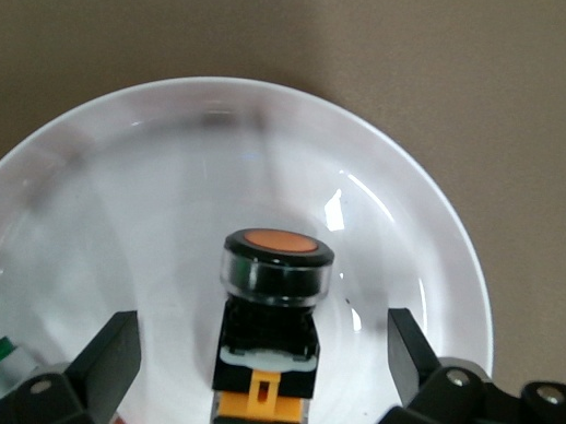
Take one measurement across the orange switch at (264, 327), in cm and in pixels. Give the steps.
Actual size ≈ 2.8 cm
Edge pixels: (221, 324), (316, 332)
Size in pixels = √((316 − 221)² + (332 − 324)²) = 95 px
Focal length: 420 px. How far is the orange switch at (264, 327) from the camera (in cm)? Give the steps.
Distance from the camera = focal length × actual size / size in pixels = 420 × 2.8 / 95 = 12.4 cm
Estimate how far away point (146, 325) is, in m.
0.151
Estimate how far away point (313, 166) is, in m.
0.147
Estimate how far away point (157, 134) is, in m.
0.143
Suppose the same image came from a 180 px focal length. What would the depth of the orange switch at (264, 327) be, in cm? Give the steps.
Distance from the camera = focal length × actual size / size in pixels = 180 × 2.8 / 95 = 5.3 cm
